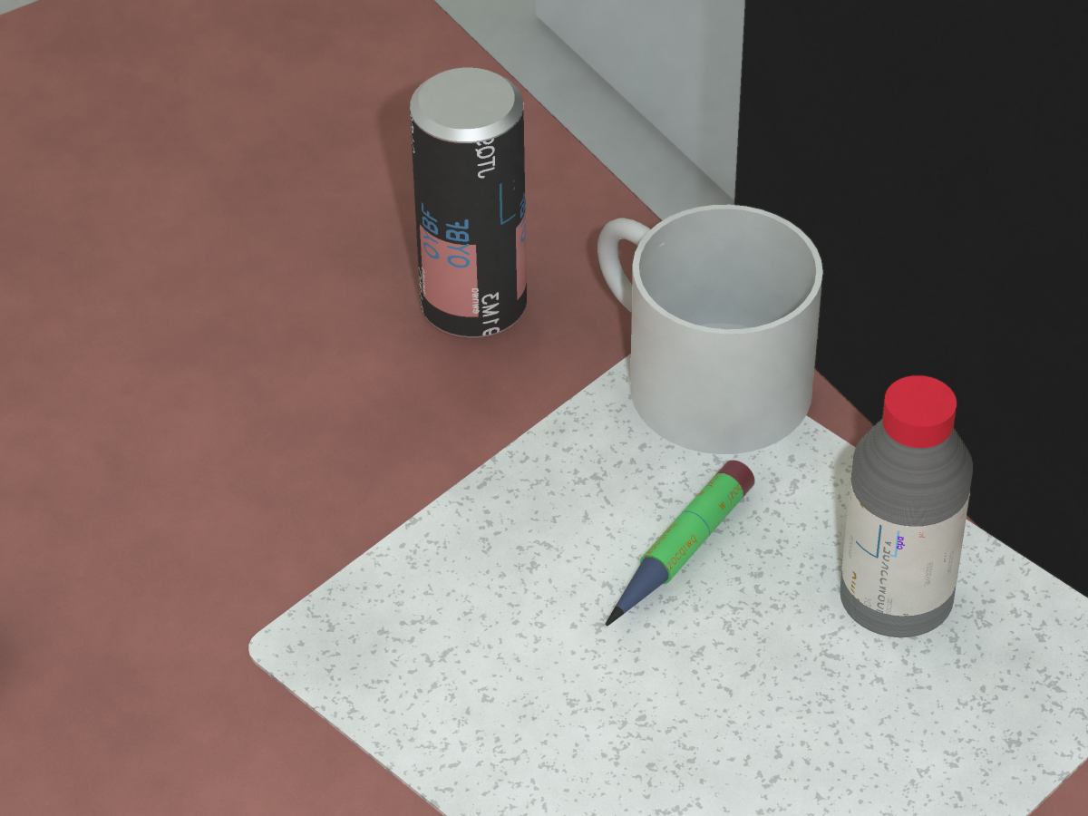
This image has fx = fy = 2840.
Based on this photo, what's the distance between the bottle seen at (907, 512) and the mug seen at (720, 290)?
About 0.22 metres
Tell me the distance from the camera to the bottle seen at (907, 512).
About 1.21 metres
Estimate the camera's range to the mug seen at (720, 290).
About 1.38 metres
